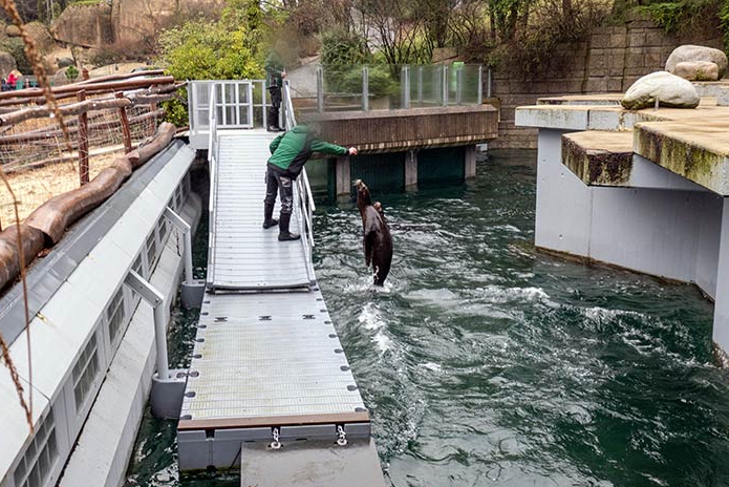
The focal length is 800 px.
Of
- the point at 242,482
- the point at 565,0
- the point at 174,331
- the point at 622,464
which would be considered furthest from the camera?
the point at 565,0

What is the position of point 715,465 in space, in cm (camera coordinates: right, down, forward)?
(297, 187, 676)

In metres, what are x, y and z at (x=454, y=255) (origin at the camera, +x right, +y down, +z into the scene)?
(1.60, 0.21, 14.17)

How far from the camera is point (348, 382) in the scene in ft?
22.7

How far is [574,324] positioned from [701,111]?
131 inches

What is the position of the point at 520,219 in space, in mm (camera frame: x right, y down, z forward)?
(3439, -520, 17550)

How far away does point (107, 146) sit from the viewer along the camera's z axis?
1367cm

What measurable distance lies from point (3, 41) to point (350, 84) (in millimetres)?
23917

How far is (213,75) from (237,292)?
10.2 meters

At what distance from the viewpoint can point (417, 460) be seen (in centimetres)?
683

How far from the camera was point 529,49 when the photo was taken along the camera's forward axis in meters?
28.6

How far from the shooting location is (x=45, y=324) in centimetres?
427

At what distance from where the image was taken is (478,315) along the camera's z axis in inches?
421

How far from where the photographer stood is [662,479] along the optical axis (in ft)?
21.6

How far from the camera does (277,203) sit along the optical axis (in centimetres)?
1279

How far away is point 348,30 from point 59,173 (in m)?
19.3

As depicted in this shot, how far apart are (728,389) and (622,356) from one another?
1.35 meters

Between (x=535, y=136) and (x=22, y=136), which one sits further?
(x=535, y=136)

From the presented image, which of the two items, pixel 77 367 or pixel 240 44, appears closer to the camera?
pixel 77 367

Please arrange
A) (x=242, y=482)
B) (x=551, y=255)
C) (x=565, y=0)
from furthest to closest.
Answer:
(x=565, y=0) → (x=551, y=255) → (x=242, y=482)

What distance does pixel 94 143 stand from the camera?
13.6m

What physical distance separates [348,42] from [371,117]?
6.88 m

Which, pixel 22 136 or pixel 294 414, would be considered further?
pixel 22 136
